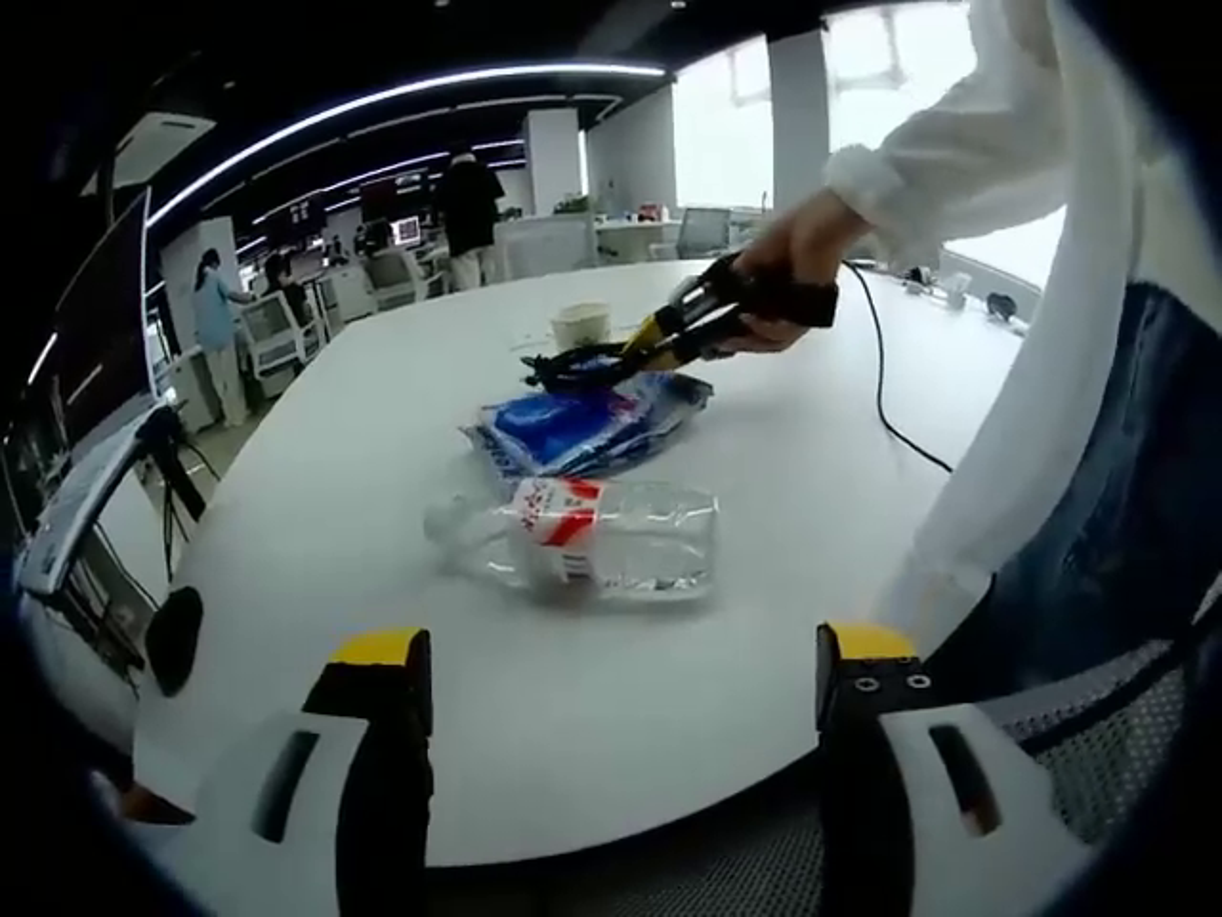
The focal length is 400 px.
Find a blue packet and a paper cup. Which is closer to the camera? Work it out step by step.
Blue packet: pixel (583, 425), depth ≈ 32.5 cm
Paper cup: pixel (583, 319), depth ≈ 39.5 cm
Depths: 32.5 < 39.5
Closer: blue packet
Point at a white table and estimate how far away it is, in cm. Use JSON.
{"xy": [344, 478], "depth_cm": 32.4}
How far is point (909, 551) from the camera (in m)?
0.222
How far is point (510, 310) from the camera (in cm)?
76.3
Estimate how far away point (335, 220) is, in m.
4.056
